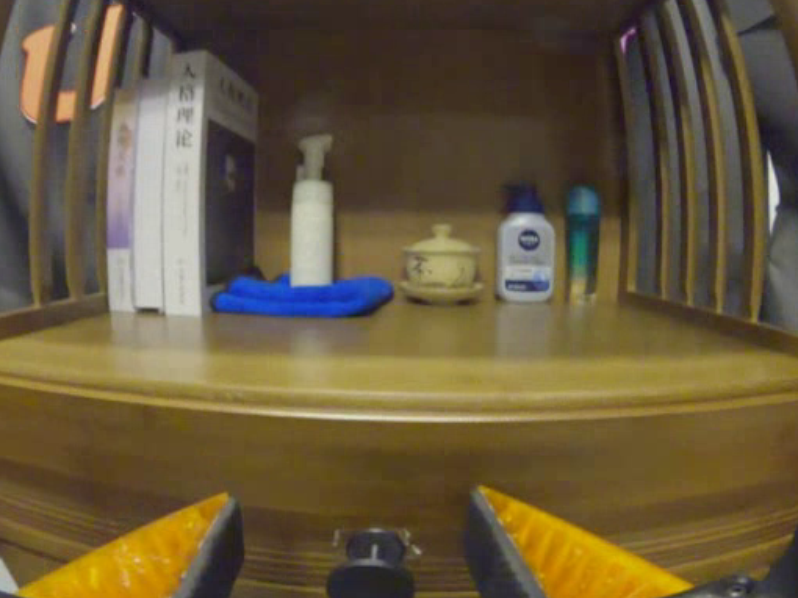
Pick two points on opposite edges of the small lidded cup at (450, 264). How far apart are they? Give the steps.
Physical size: about 7.6 cm
Opposite edges: (401, 264), (479, 264)
Size in pixels = 479 - 401 = 78 px
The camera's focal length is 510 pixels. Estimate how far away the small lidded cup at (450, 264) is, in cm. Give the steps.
Distance = focal length * physical size / size in pixels = 510 * 7.6 / 78 = 49.7 cm
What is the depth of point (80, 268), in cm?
39.4
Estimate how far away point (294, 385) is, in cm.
23.5
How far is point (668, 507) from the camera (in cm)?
20.5
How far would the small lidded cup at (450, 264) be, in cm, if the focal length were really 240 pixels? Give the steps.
Distance = focal length * physical size / size in pixels = 240 * 7.6 / 78 = 23.4 cm
